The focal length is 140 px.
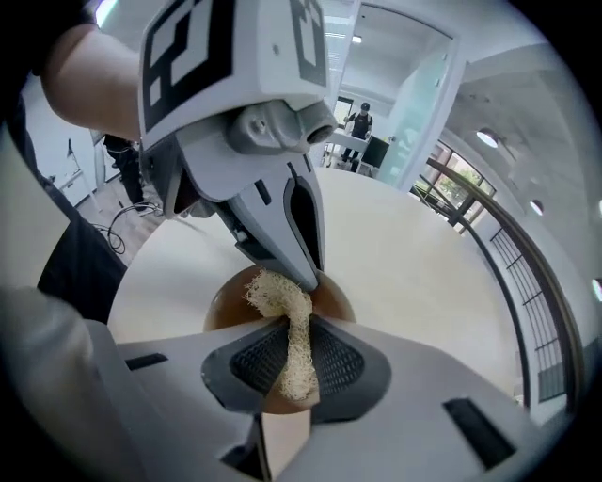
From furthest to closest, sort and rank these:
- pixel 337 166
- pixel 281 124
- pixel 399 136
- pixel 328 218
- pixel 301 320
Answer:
pixel 337 166 → pixel 399 136 → pixel 328 218 → pixel 301 320 → pixel 281 124

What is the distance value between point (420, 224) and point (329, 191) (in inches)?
12.03

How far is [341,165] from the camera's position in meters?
2.672

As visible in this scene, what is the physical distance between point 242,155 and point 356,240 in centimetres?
23.6

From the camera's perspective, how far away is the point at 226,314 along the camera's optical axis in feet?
0.288

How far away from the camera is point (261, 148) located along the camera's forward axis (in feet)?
0.212

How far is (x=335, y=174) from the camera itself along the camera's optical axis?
19.18 inches

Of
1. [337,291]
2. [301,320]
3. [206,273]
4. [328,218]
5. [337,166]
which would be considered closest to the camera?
[301,320]

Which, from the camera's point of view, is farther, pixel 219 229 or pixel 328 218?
pixel 328 218

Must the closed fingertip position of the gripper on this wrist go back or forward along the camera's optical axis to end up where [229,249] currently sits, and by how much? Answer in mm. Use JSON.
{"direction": "forward", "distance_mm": 95}

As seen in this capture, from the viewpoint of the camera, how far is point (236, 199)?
0.232 feet

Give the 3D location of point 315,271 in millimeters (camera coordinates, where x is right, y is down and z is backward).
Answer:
(11, 22, -115)

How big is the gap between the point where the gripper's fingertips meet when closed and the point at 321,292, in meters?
0.027

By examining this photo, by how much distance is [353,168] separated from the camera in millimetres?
2530

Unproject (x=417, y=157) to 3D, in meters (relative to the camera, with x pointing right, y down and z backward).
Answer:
(1.090, -0.822, -0.987)

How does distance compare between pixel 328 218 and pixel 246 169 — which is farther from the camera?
pixel 328 218

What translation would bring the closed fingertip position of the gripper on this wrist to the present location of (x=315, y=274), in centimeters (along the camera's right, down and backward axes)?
(1.8, -2.9, -0.7)

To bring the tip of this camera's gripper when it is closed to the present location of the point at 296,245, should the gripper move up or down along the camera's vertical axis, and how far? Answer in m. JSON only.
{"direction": "up", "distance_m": 0.052}

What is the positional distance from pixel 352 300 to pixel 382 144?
8.061 ft

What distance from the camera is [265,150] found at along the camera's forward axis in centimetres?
6.9

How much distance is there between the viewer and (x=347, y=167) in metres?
2.610

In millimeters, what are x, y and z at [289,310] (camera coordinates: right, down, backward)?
(-9, 44, -90)

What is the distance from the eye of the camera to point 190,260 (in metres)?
0.176

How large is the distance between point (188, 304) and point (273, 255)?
0.463ft

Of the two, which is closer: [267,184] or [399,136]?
[267,184]

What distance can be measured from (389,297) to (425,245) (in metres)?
0.226
